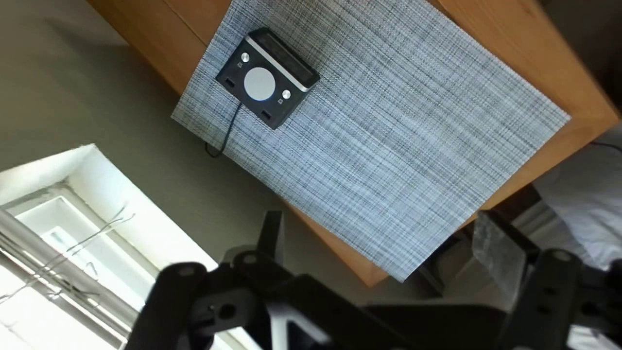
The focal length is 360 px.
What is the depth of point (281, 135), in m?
0.527
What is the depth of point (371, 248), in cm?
55.9
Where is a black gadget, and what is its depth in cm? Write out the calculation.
Pixel: (266, 76)
Edges: (236, 49), (298, 103)
Span in the image = √((298 - 236)² + (103 - 49)²) = 82 px
Real span ≈ 10.0 cm
Distance from the camera = focal length · real span / span in the image = 360 · 10.0 / 82 = 43.9 cm
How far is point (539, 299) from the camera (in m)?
0.088
